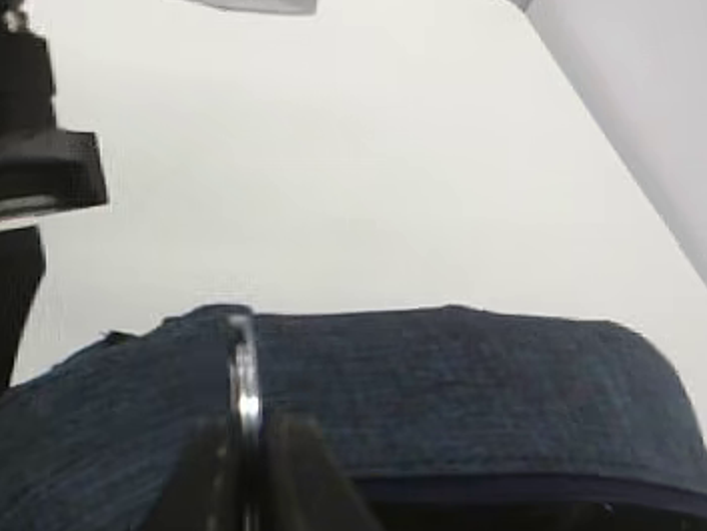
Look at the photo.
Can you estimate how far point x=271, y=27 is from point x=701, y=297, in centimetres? 35.1 cm
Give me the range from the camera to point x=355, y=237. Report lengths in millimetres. 586 mm
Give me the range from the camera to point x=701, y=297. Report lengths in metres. 0.676 m
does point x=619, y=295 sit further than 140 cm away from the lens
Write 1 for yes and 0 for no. 0
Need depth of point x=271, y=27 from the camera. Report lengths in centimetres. 71.8 cm
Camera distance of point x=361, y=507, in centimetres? 9.4 cm
